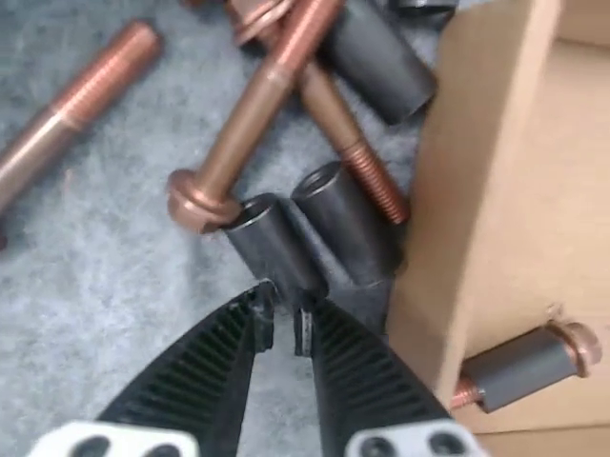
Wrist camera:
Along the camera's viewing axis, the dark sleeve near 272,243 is 0.119 metres out.
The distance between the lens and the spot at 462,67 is 0.104 metres.
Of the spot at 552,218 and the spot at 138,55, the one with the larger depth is the spot at 552,218.
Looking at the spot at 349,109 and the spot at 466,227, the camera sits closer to the spot at 466,227.
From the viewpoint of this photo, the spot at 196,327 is 0.104 metres away.
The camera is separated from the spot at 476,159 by 0.094 metres.
